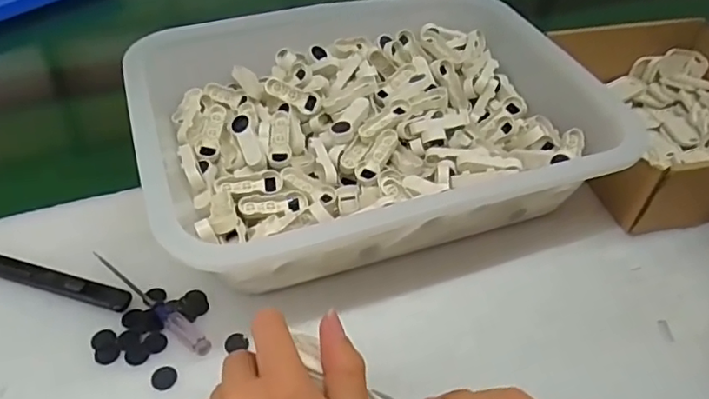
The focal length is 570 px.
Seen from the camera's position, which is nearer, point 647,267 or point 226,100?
point 647,267

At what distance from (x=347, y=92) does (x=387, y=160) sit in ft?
0.244

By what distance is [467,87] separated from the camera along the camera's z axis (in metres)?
0.512

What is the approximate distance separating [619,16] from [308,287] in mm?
796

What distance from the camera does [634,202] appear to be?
441 mm

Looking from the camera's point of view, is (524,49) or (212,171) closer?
(212,171)

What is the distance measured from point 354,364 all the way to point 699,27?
0.512 metres

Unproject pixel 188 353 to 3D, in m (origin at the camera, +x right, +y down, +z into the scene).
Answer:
(-0.105, 0.097, 0.359)

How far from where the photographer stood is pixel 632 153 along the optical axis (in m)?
0.404

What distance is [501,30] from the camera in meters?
0.534

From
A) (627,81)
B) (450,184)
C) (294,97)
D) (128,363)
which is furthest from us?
(627,81)

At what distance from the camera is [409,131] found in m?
0.454

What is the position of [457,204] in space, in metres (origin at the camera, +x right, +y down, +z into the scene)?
(0.072, 0.004, 0.396)

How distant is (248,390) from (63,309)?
18.0 cm

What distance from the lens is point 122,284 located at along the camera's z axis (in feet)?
1.269

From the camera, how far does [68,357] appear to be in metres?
0.356

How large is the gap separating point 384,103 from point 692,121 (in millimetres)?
300

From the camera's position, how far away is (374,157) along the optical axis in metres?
0.447

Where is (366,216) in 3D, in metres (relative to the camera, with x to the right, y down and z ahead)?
(0.008, 0.011, 0.378)

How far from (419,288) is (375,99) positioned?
0.168 meters

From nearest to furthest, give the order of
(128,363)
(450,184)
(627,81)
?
(128,363)
(450,184)
(627,81)

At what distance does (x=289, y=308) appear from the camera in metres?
0.391
